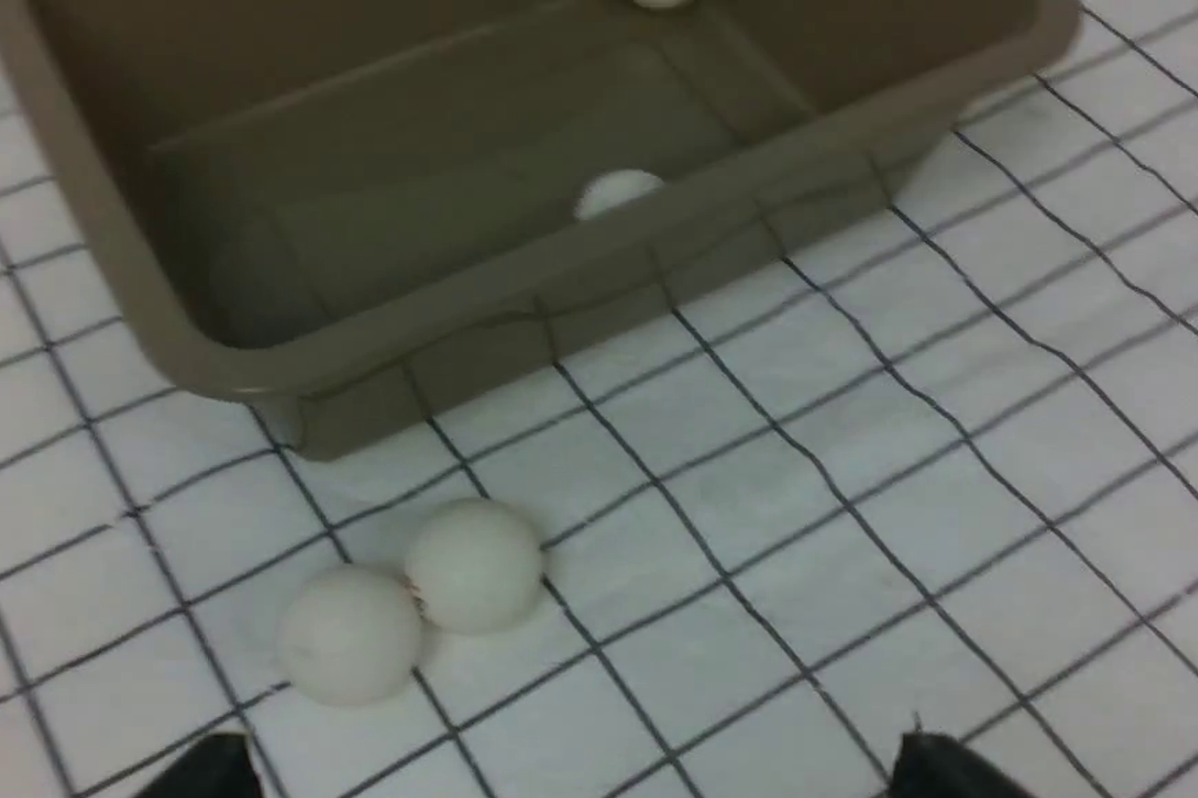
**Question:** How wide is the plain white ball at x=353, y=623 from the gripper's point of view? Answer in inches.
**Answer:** 1.5

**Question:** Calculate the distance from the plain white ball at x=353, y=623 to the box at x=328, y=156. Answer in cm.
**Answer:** 22.3

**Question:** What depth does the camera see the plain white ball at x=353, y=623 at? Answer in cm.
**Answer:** 33.2

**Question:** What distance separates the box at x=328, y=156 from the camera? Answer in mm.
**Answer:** 477

